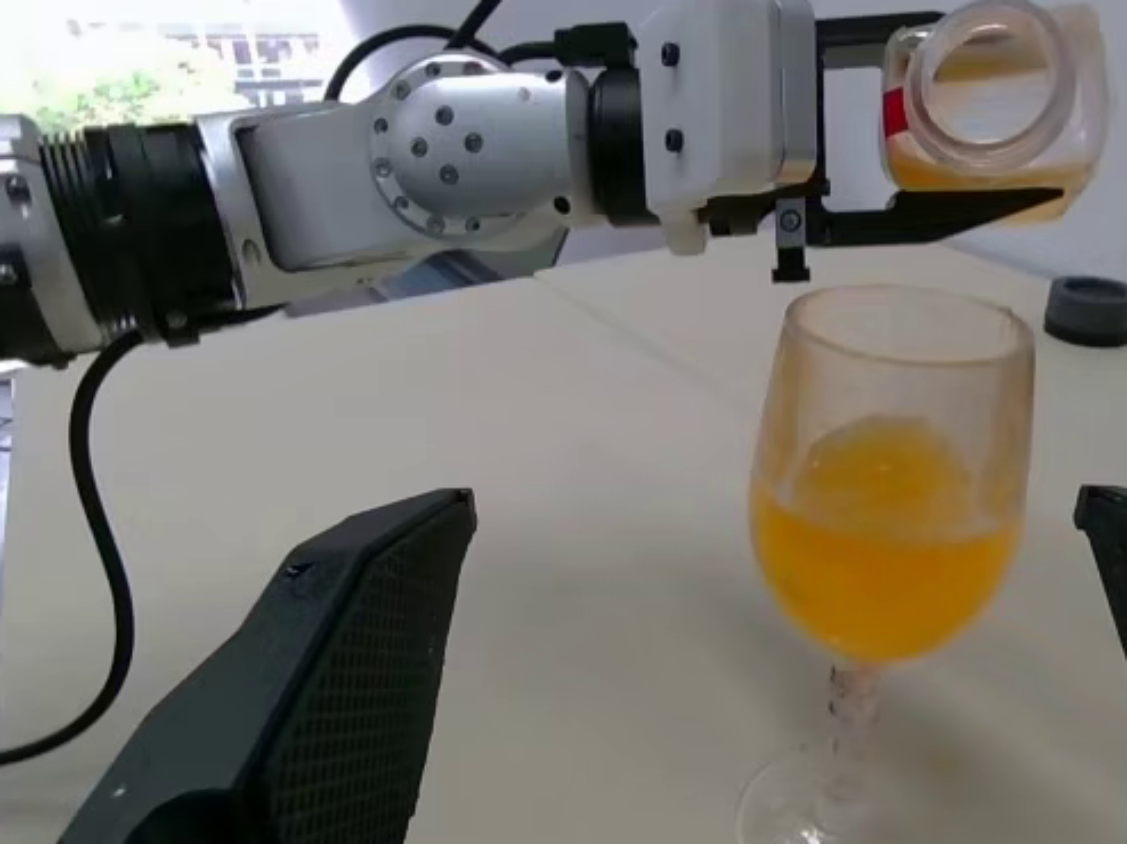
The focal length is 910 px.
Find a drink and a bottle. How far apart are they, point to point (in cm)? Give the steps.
Drink: at (884, 548), depth ≈ 20.4 cm
Bottle: at (995, 103), depth ≈ 21.5 cm
Gap across the image ≈ 10.9 cm
Depth gap = 21.5 - 20.4 = 1.1 cm
Distance = sqrt(gap across the image^2 + depth gap^2) = sqrt(10.9^2 + 1.1^2) = 11.0 cm
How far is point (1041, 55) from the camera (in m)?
0.208
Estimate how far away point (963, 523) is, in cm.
20.2
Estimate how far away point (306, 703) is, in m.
0.063
